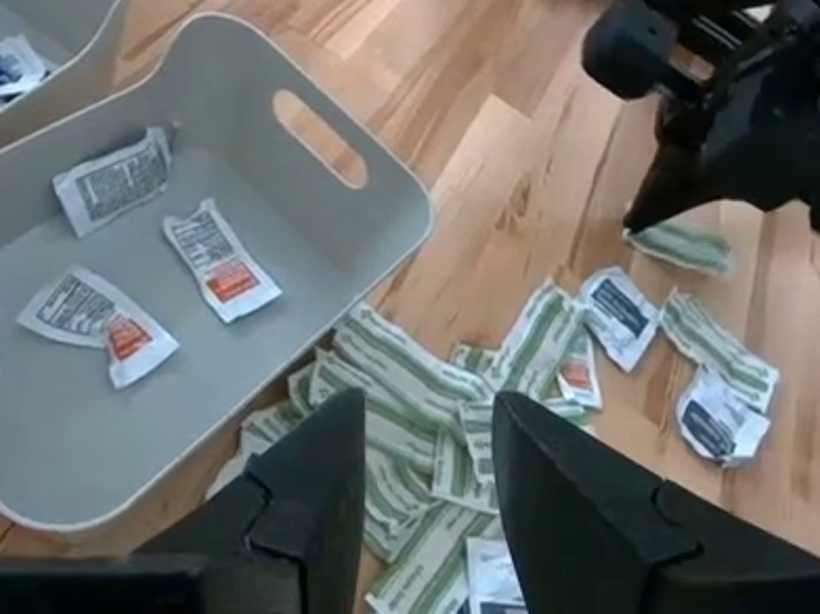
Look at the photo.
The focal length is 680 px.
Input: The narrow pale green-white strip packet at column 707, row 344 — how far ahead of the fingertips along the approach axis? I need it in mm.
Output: 285
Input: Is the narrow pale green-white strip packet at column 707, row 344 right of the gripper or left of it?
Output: right
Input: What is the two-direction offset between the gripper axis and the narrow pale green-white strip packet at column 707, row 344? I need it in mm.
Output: right: 198 / down: 106
